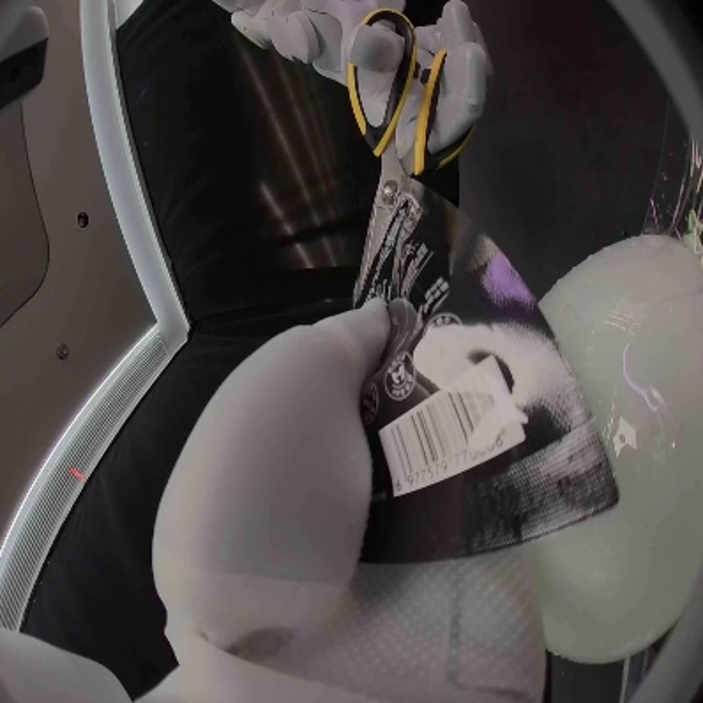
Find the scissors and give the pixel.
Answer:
(394, 186)

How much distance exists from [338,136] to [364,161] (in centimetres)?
12.9

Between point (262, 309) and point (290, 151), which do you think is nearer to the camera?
point (290, 151)

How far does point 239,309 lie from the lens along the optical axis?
1.217 meters

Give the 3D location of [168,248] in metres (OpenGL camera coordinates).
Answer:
(-0.968, 0.460, -1.009)

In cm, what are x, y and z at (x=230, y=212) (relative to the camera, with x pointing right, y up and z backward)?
(-54.5, 52.1, -94.9)

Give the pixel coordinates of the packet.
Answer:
(491, 461)

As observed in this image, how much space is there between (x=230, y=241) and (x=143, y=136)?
25.10 inches

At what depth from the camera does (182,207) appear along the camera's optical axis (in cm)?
90.5

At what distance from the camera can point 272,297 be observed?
117.9cm

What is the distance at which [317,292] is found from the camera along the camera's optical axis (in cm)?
116.2

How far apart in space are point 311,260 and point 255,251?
10.95 inches

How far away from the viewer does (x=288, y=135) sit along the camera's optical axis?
79.7cm

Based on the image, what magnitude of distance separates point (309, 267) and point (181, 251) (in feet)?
2.322

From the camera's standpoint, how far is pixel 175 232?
38.09 inches

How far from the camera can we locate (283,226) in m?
0.999

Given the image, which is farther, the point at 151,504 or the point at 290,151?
the point at 290,151

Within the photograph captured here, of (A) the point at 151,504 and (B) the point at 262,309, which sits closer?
(A) the point at 151,504

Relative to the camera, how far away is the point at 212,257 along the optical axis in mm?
1054
